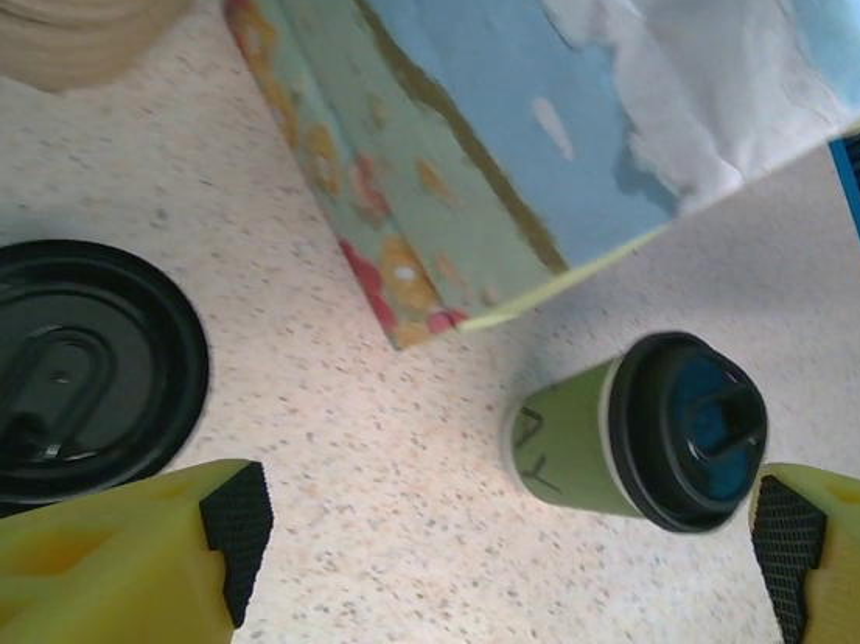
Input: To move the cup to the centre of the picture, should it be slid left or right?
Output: left
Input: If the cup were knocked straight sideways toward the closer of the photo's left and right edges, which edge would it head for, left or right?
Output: right
